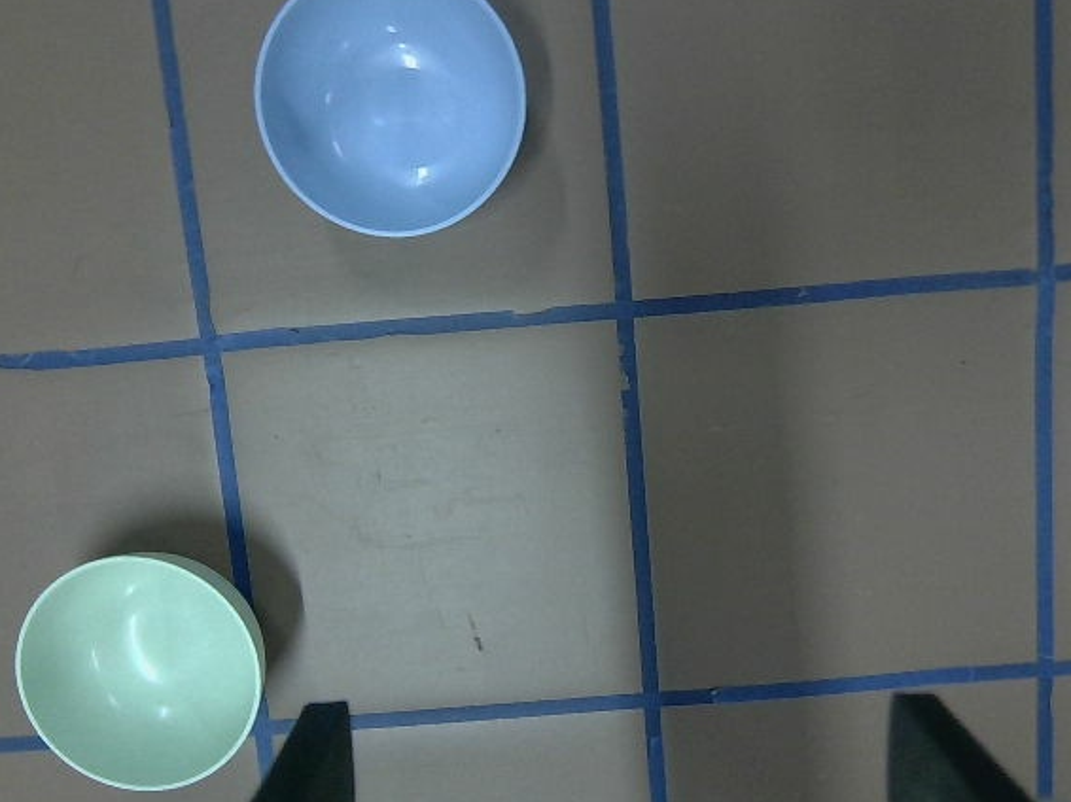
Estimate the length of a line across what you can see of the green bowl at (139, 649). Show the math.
Real span ≈ 13.1 cm
Edges: (140, 555), (140, 789)
Apparent span = 789 - 555 = 234 px
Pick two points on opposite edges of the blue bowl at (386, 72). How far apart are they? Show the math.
Real span ≈ 13.4 cm
Edges: (256, 96), (525, 96)
Apparent span = 525 - 256 = 269 px
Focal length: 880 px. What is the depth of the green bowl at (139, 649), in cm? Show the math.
Distance = focal length × real span / apparent span = 880 × 13.1 / 234 = 49.3 cm
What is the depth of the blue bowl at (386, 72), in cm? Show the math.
Distance = focal length × real span / apparent span = 880 × 13.4 / 269 = 43.8 cm
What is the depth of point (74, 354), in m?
0.512
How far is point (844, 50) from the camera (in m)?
0.484
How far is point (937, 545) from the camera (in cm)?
52.5
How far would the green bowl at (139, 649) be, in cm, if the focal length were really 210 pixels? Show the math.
Distance = focal length × real span / apparent span = 210 × 13.1 / 234 = 11.8 cm
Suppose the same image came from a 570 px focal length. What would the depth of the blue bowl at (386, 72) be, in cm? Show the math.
Distance = focal length × real span / apparent span = 570 × 13.4 / 269 = 28.4 cm
